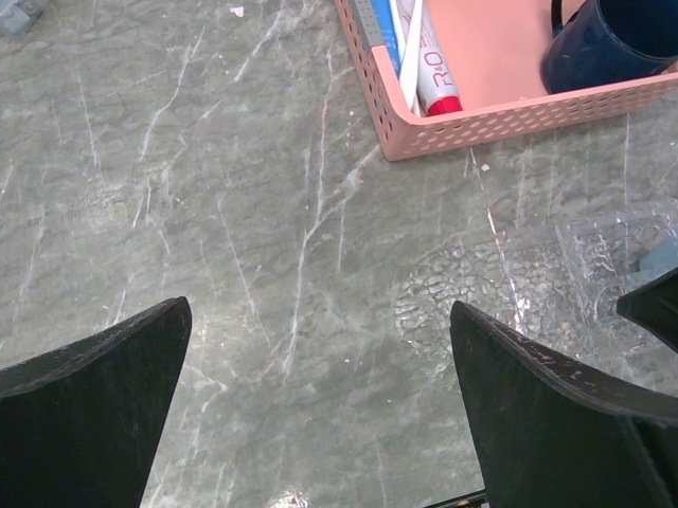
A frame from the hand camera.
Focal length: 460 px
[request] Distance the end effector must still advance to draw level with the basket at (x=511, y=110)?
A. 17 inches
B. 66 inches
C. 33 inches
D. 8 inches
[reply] D
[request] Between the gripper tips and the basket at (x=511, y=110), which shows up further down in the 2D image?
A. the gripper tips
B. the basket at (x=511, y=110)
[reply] A
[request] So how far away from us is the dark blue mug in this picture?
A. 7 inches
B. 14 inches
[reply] B
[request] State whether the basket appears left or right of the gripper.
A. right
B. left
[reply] A
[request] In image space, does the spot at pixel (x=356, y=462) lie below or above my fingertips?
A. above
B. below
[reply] B
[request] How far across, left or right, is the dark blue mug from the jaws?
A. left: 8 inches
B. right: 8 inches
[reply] B
